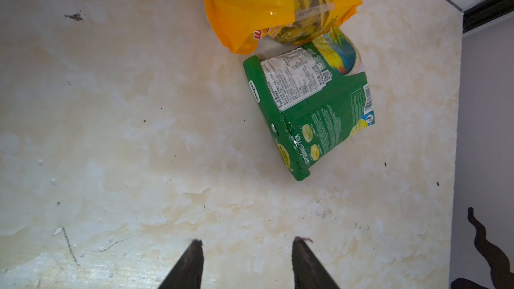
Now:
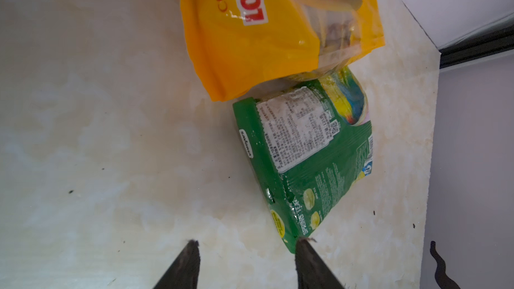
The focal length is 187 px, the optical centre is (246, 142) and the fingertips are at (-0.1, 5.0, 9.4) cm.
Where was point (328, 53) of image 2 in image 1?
[303, 9]
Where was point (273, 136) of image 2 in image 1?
[273, 83]
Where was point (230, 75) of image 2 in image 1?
[235, 32]
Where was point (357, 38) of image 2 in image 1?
out of view
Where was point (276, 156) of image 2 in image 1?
[277, 98]
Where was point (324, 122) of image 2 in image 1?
[316, 71]
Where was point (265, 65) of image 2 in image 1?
[255, 21]
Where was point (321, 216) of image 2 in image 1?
[320, 150]
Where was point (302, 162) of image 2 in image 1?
[299, 102]
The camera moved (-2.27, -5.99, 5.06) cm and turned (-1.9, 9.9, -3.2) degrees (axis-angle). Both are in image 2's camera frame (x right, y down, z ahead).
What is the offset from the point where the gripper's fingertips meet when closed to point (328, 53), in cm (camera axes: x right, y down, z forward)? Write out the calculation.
Same point in image 1: (303, 9)
Lens distortion: small
Without the rotation = (303, 9) rotated by (1.9, -9.9, 3.2) degrees = (277, 8)
Shift in x = 277 − 328 = -51 px
Pixels from centre = 277 − 246 = 31 px
Depth = (focal length × move right − pixels from centre × move ahead) / shift = (187 × (-2.27) − 31 × 5.06) / (-51) = (-424.49 − 156.86) / (-51) = -581.35 / (-51) = 11.4 cm
Right of the camera ≈ 5.0 cm
Down from the camera ≈ -5.1 cm
From the fingertips = (right, down, depth) − fingertips = (5.0, -5.1, 11.4) − (-0.1, 5.0, 9.4) = (5.1, -10.1, 2.0) cm
Between the fingers? no
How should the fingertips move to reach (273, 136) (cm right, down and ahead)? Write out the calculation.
Same point in image 1: (273, 83)
Lens distortion: small, but non-square pixels can throw off triangulation
Estimated depth ≈ 14.6 cm
Right of the camera = (x − centre x) × depth / focal length = (273 − 246) × 14.6 / 187 = 2.1 cm
Down from the camera = (y − centre y) × depth / focal length = (136 − 142) × 14.6 / 187 = -0.5 cm
From the fingertips = (right, down, depth) − fingertips = (2.1, -0.5, 14.6) − (-0.1, 5.0, 9.4) = (2.2, -5.5, 5.2) cm
Between the fingers? no
